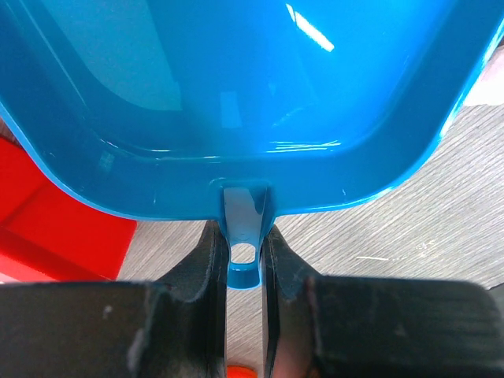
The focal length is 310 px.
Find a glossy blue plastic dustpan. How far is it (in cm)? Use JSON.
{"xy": [242, 114], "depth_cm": 10.8}
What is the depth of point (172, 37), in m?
0.089
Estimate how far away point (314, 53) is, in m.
0.096
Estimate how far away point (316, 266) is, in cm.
24.3
